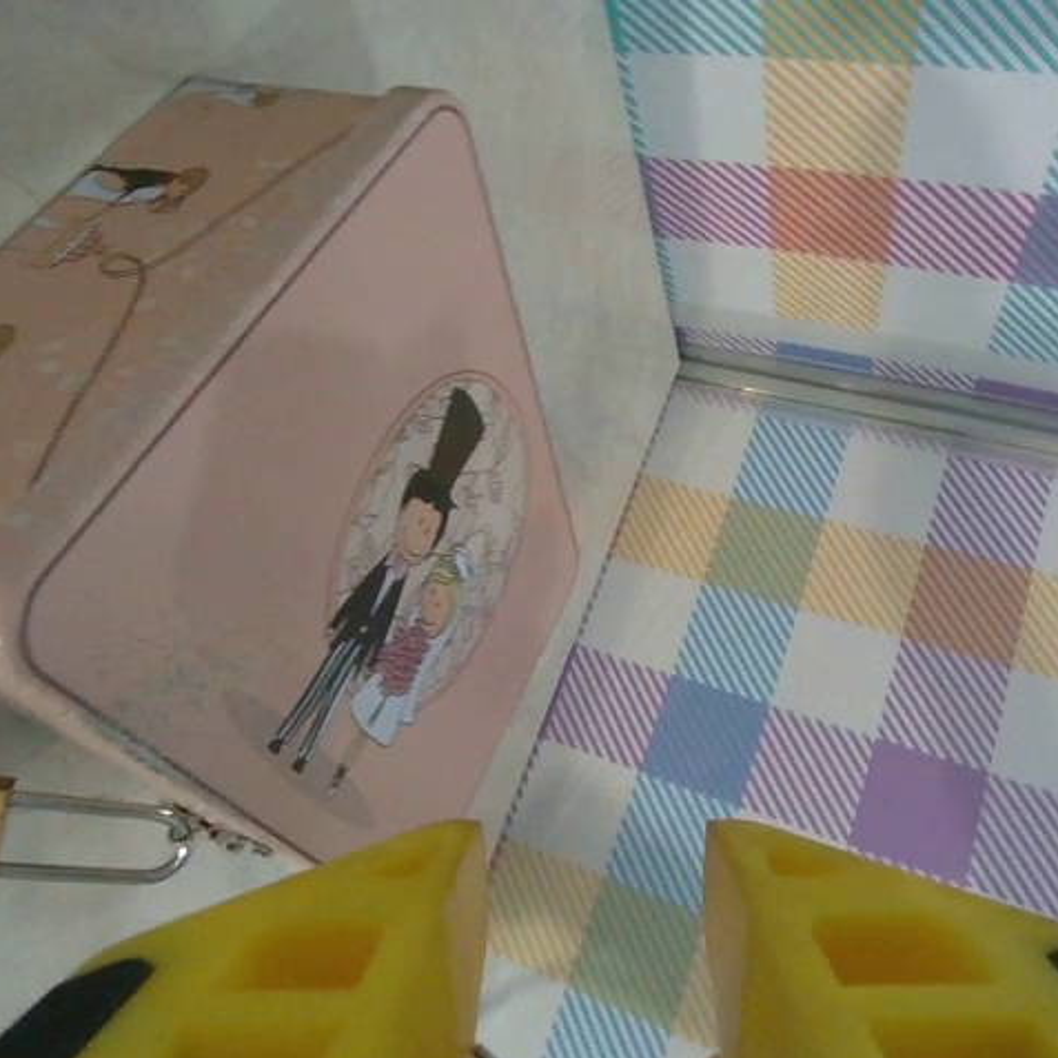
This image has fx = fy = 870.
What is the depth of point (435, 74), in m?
0.358
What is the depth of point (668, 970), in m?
0.674
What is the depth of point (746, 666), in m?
0.751
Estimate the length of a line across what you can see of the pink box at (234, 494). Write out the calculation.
Real span ≈ 20.1 cm
Endpoints: (234, 85), (234, 828)
Apparent span = 828 − 85 = 743 px
